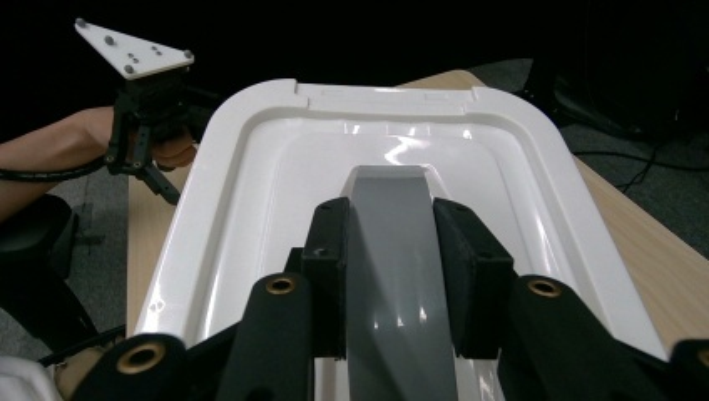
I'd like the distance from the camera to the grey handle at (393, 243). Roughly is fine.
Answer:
9 cm
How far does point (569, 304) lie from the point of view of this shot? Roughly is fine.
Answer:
6 cm
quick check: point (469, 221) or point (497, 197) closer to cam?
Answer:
point (469, 221)
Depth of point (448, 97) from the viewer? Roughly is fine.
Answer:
18 cm
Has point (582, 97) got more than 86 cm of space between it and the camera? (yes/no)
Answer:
yes
